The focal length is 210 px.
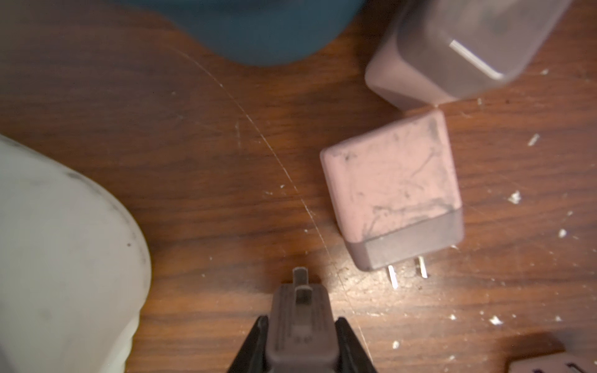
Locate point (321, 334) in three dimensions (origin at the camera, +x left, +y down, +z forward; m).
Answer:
(-0.008, 0.046, 0.073)

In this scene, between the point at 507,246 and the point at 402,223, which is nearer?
the point at 402,223

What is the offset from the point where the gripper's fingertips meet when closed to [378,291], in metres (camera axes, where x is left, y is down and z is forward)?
(-0.042, -0.003, 0.014)

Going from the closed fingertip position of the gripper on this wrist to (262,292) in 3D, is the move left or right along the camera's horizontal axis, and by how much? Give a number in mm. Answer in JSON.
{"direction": "left", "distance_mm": 18}

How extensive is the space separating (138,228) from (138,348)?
6.7 cm

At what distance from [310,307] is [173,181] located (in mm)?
76

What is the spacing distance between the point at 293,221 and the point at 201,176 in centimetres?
4.5

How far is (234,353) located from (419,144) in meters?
0.131

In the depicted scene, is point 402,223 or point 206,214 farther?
point 206,214

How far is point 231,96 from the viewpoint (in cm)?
8.4

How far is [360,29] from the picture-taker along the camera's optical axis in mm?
80

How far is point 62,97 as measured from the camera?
8.2 cm

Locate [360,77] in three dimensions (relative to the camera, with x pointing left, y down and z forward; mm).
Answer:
(-25, -44, 84)

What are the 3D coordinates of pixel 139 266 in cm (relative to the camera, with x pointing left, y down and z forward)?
(6.7, 2.9, 8.8)

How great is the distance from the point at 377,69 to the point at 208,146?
0.230 feet

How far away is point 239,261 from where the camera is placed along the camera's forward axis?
0.333ft

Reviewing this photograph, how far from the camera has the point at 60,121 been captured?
84mm

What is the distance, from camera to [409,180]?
0.226 feet

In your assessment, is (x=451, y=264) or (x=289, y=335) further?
(x=451, y=264)

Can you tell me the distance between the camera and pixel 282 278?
0.105 m

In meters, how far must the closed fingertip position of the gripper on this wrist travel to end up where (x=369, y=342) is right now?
0.053

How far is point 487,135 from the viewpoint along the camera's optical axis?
0.092 meters

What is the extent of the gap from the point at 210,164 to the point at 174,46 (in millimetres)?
43

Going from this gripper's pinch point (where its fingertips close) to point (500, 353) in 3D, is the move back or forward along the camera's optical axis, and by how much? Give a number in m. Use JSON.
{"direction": "forward", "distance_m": 0.029}

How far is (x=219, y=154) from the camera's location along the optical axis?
0.293ft
